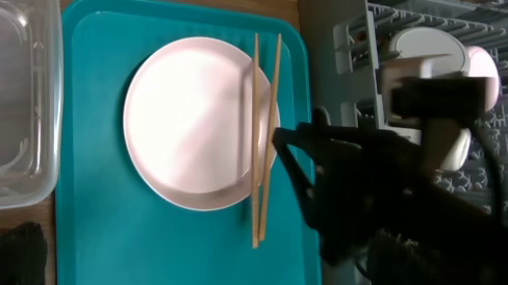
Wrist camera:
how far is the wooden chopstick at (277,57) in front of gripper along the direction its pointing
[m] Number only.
0.325
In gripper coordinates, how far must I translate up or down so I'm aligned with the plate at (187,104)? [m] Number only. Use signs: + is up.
-0.076
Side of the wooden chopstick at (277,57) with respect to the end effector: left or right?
right
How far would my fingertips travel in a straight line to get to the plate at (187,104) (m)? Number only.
0.285
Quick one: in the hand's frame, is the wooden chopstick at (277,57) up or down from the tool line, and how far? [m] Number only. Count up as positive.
-0.037
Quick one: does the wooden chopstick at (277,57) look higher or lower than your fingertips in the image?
higher
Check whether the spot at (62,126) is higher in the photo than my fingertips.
yes
